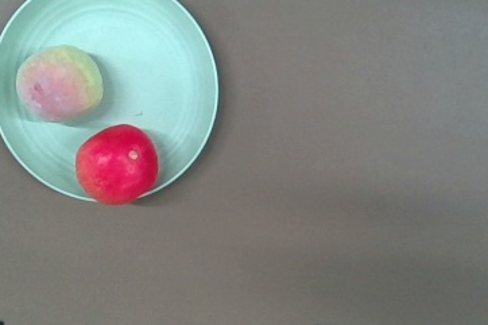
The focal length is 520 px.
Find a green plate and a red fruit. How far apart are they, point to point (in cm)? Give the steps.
Green plate: pixel (148, 47), depth ≈ 52.9 cm
Red fruit: pixel (116, 162), depth ≈ 48.1 cm
Difference in the image plane ≈ 11.7 cm
Depth difference = 52.9 - 48.1 = 4.8 cm
Straight-line distance = sqrt(difference in the image plane^2 + depth difference^2) = sqrt(11.7^2 + 4.8^2) = 12.6 cm
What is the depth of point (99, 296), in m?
0.57
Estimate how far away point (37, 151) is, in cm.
53.9
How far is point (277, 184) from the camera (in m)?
0.55
